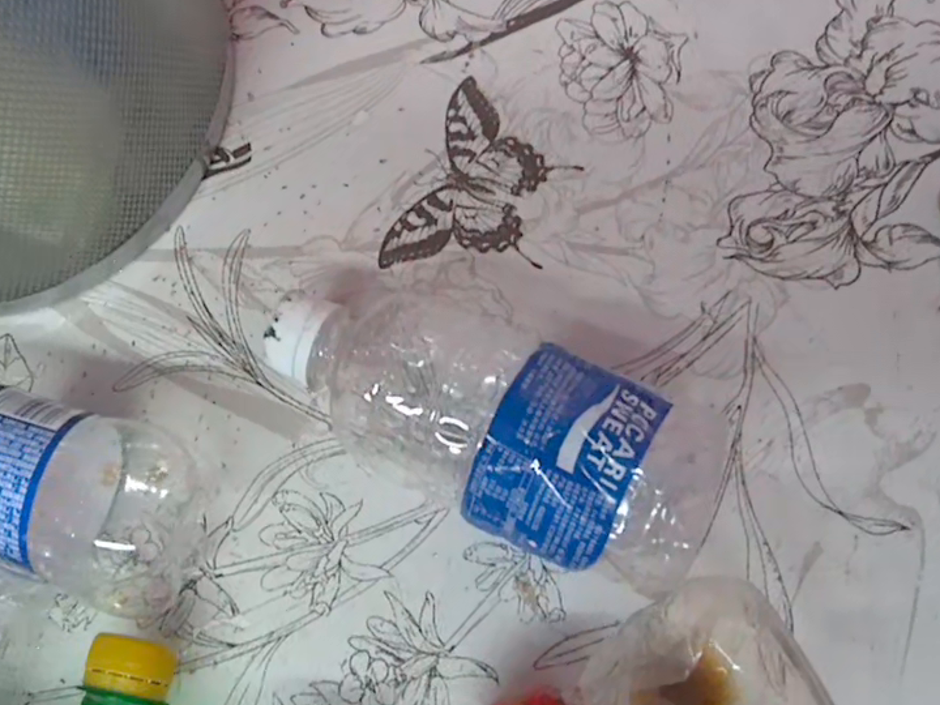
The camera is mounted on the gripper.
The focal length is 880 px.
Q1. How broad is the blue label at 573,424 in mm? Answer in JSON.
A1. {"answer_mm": 47}

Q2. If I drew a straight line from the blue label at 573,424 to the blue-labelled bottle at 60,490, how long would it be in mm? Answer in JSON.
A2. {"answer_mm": 172}

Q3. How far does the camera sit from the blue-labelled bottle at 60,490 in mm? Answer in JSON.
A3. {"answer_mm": 299}

